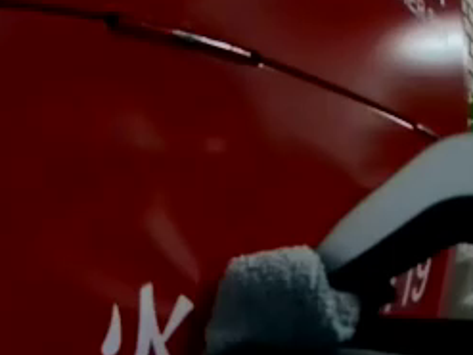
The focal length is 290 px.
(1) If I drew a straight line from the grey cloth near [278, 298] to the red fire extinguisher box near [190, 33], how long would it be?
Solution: 3.5 inches
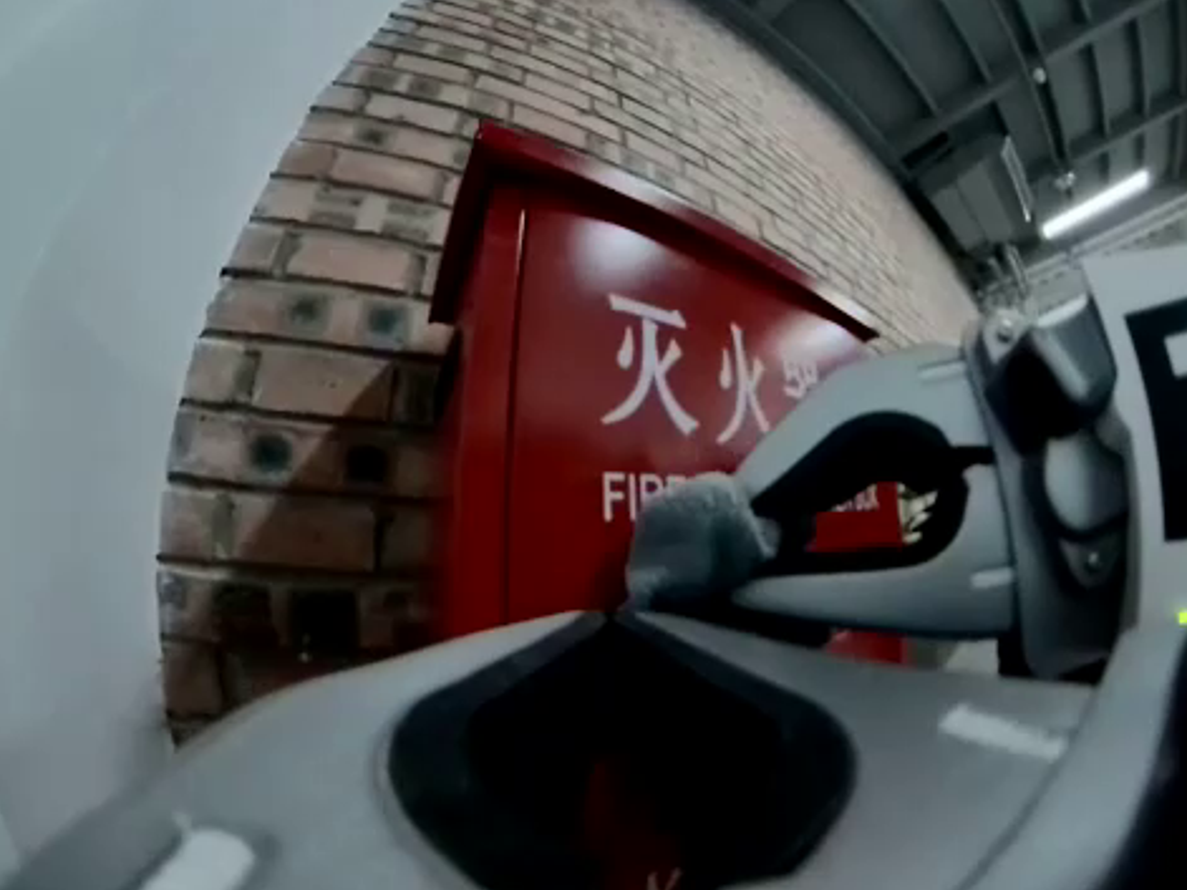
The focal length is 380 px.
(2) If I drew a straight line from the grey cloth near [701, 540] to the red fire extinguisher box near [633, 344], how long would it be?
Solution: 3.4 inches
